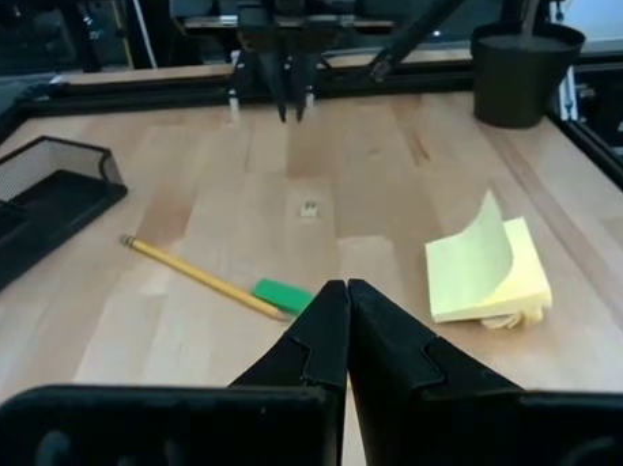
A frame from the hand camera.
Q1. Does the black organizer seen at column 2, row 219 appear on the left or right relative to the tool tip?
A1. Pretty sure it's left.

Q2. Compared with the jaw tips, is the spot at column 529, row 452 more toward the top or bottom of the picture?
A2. The spot at column 529, row 452 is closer to the bottom edge than the jaw tips.

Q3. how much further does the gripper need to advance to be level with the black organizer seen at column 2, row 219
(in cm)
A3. 26.8 centimetres in the pointing direction.

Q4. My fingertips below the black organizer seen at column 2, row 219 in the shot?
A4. Yes.

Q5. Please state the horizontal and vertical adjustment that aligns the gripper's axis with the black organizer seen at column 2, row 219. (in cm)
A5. It's 27.8 centimetres to the left and 7.1 centimetres down in the gripper's frame.

